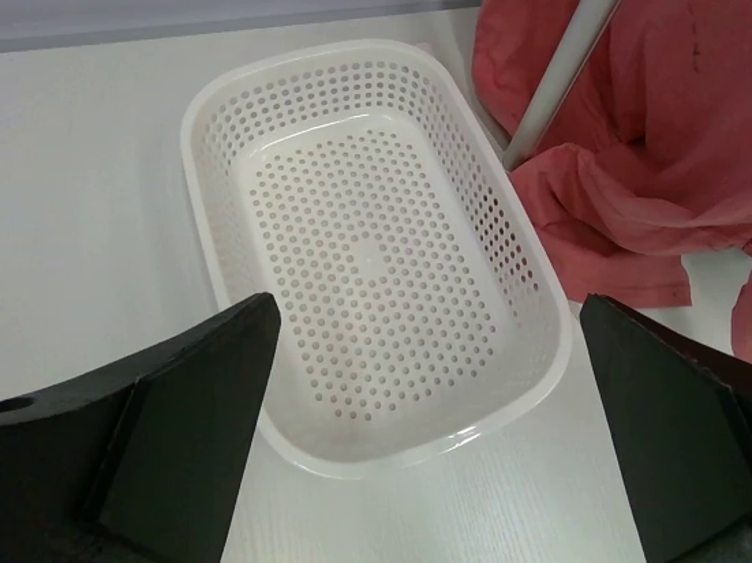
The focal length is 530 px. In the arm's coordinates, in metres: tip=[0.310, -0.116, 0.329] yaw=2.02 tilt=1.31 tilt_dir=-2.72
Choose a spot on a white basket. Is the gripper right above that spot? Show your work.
White basket: at (352, 195)
Going straight down, the gripper lands at: (392, 429)
Error right in the picture ≈ -0.048 m
Error up in the picture ≈ 0.215 m
Picture right, in the arm's axes = (cos(yaw), sin(yaw)) = (cos(2.02), sin(2.02)) = (-0.434, 0.901)
Picture up, in the arm's axes = (-sin(yaw), cos(yaw)) = (-0.901, -0.434)
Move = error right × picture right + error up × picture up = -0.048 × (-0.434, 0.901) + 0.215 × (-0.901, -0.434) = (-0.173, -0.137) m
Target = tip + move = (0.310, -0.116) + (-0.173, -0.137) = (0.137, -0.253) m
Length of the move = √((-0.173)² + (-0.137)²) = 0.221 m
Lined up (within 0.02 m)? 0.221 ≥ 0.02, so no
